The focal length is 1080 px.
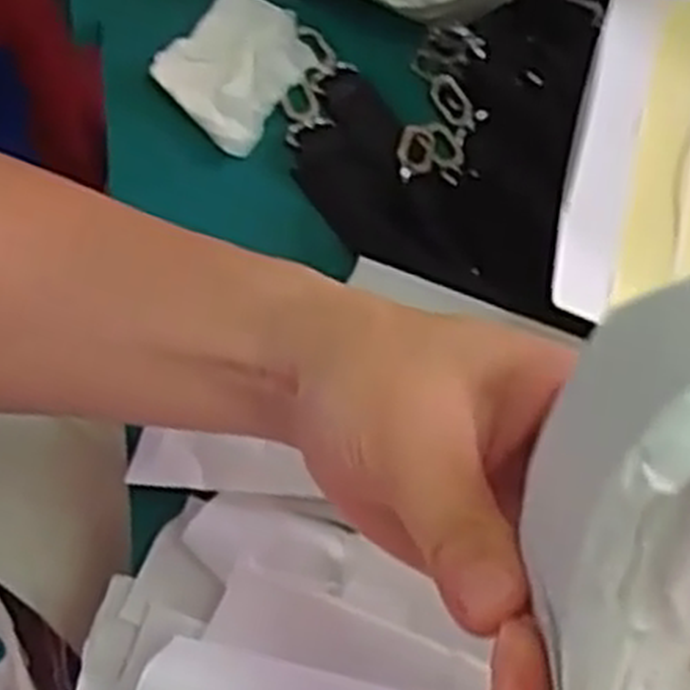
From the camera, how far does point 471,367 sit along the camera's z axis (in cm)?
26.0

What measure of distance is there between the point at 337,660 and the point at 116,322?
0.131m

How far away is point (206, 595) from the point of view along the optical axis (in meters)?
0.409

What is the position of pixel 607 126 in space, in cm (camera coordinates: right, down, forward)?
(11.0, -9.2, 45.3)

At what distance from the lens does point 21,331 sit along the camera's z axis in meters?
0.349

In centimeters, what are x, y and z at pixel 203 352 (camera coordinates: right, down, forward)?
(-4.1, 0.2, 31.6)

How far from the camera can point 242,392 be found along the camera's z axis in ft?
1.038

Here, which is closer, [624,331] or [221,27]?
[624,331]

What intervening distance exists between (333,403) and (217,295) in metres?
0.069

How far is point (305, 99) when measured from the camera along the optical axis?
1.720 ft

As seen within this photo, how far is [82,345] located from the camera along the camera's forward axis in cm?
33.9

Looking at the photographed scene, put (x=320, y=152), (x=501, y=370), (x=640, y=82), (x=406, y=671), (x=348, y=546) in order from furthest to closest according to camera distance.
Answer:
(x=320, y=152)
(x=640, y=82)
(x=348, y=546)
(x=406, y=671)
(x=501, y=370)

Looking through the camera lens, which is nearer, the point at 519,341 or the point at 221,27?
the point at 519,341

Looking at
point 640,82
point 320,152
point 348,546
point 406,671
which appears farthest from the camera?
point 320,152

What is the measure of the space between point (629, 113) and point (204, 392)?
0.784 feet

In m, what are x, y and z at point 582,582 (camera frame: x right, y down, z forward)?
(0.040, 0.040, 0.187)

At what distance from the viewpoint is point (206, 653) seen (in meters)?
0.365

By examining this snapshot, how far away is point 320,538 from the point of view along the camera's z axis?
397mm

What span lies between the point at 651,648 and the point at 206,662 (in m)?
0.210

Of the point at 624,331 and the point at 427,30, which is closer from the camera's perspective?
the point at 624,331

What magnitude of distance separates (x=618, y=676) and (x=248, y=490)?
22.9 centimetres

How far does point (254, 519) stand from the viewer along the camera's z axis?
403 millimetres
